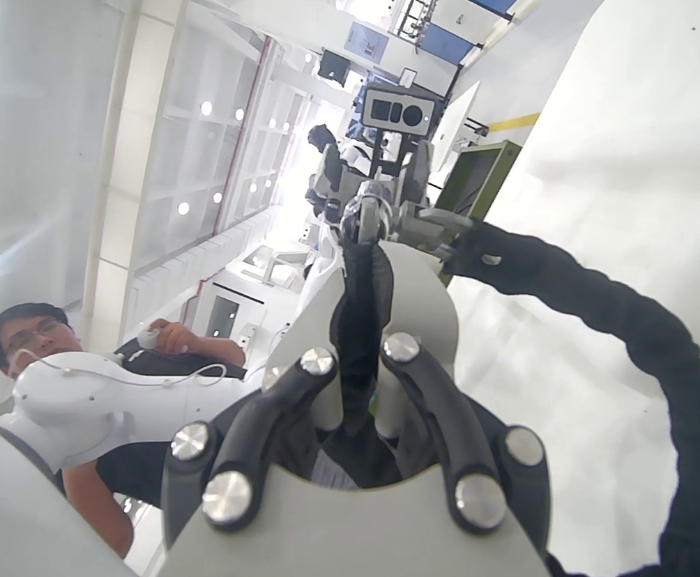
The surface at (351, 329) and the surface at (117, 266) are 4.74 meters apart.
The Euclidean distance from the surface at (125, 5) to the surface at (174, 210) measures 2.60 meters.
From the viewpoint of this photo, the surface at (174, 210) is 4.97 meters away.
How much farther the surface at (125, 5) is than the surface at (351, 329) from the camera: 2.84 meters.
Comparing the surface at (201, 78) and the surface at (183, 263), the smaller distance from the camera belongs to the surface at (201, 78).
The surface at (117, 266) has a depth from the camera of 3.96 meters.
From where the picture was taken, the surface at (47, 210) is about 3.23 meters away.
